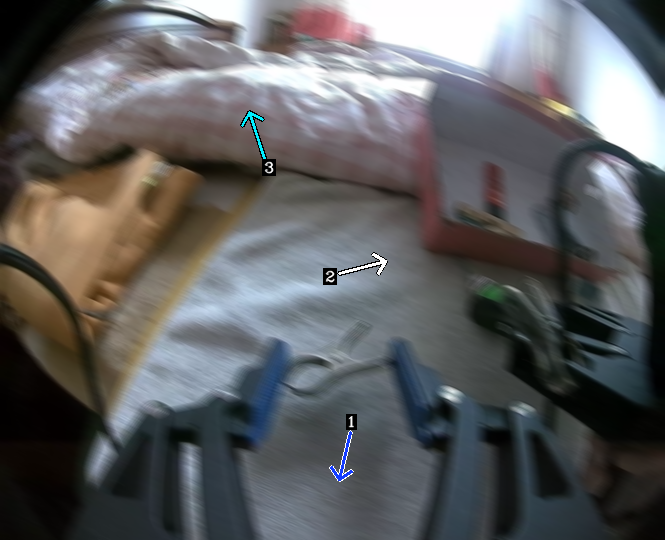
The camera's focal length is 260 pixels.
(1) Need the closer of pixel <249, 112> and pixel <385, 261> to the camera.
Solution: Pixel <385, 261>
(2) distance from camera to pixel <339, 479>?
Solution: About 9.5 cm
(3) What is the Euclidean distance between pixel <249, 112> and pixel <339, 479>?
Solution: About 33.0 cm
